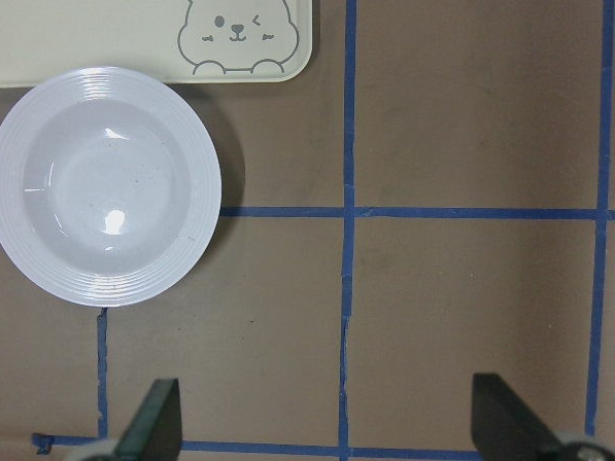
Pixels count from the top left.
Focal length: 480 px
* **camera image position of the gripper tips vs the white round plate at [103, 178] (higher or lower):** lower
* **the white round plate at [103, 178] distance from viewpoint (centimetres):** 46.7
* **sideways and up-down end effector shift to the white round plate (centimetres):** left 19.3, up 6.4
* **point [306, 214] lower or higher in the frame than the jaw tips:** higher
